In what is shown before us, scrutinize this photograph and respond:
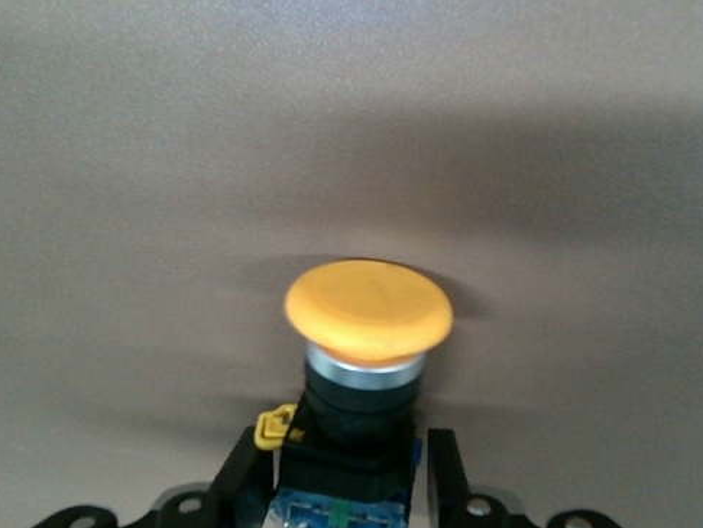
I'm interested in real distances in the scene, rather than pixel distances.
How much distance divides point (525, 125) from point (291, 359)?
0.289 ft

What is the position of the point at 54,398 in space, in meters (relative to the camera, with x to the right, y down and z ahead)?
(-0.091, 0.041, 0.177)

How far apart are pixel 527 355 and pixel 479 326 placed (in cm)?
1.5

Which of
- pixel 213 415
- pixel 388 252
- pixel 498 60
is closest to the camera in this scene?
pixel 498 60

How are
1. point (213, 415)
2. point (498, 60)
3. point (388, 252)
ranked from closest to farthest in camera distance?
point (498, 60)
point (388, 252)
point (213, 415)

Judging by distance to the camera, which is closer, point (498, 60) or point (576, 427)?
point (498, 60)

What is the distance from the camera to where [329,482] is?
0.443 ft

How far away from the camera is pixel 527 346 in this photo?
14.6 centimetres

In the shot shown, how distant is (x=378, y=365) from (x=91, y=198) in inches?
3.45

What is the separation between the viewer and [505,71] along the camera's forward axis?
0.404ft

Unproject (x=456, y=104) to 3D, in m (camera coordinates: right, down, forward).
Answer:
(0.024, -0.037, 0.128)

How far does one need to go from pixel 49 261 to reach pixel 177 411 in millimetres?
56

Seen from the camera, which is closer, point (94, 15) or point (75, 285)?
point (94, 15)

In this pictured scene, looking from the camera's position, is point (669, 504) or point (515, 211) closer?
point (515, 211)

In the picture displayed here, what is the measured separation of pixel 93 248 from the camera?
156 millimetres

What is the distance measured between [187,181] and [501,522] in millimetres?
107

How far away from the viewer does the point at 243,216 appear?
14.6 cm

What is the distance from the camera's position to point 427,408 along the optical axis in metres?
0.158

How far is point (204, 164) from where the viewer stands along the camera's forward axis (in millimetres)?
142

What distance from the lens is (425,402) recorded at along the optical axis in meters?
0.157

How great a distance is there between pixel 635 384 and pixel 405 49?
0.344ft

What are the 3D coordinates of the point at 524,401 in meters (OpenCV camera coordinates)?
(0.048, 0.038, 0.152)

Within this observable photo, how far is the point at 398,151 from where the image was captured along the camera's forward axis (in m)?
0.134
